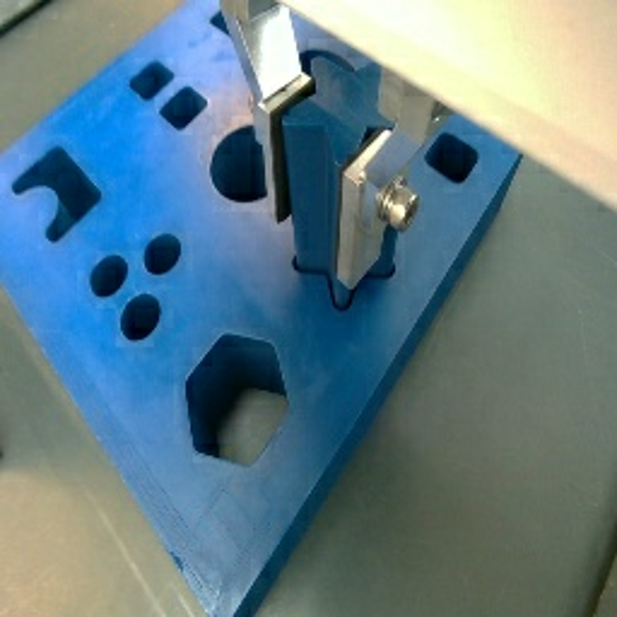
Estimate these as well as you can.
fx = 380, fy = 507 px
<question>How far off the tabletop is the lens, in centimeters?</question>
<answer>The camera is at 19.5 cm.</answer>
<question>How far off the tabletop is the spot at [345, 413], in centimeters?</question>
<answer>Its height is 4.8 cm.</answer>
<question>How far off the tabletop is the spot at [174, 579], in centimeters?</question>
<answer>It's 0.0 cm up.</answer>
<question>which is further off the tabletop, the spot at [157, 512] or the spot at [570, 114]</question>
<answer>The spot at [570, 114] is higher.</answer>
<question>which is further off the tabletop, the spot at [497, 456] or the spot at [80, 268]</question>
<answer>The spot at [80, 268] is higher.</answer>
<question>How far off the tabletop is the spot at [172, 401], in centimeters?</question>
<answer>Its height is 4.9 cm.</answer>
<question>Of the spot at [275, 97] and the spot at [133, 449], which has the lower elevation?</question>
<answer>The spot at [133, 449] is lower.</answer>
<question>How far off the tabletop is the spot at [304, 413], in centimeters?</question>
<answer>It's 4.8 cm up.</answer>
